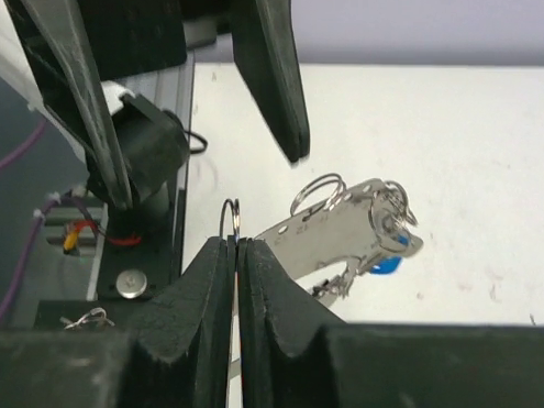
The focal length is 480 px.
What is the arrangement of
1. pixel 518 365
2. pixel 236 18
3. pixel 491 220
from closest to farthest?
pixel 518 365
pixel 236 18
pixel 491 220

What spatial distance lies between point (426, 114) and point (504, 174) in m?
0.124

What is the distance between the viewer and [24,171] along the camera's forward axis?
540 mm

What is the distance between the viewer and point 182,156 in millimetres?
427

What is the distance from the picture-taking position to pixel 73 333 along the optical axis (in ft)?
0.110

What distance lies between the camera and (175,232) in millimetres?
507

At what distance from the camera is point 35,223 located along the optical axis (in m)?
0.493

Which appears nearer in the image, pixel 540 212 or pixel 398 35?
pixel 540 212

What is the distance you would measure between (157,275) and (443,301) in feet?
0.934

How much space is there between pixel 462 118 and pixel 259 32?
1.852ft

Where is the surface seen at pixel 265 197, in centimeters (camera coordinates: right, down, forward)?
(-0.8, -0.8, 54.5)

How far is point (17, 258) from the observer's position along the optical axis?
1.553ft

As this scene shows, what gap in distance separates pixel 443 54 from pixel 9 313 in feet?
2.169

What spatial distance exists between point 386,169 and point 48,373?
0.574 m

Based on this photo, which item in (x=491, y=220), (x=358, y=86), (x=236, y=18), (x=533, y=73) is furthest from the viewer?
(x=533, y=73)

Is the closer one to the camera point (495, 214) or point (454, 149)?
point (495, 214)

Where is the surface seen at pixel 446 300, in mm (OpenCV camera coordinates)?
(173, 96, 487)

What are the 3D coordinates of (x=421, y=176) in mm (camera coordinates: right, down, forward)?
(178, -33, 580)

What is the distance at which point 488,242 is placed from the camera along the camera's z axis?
532 millimetres

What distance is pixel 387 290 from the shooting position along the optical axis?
48.8cm

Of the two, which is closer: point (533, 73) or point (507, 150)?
point (507, 150)

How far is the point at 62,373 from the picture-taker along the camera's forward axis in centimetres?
3.1

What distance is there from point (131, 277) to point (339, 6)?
44.3 centimetres
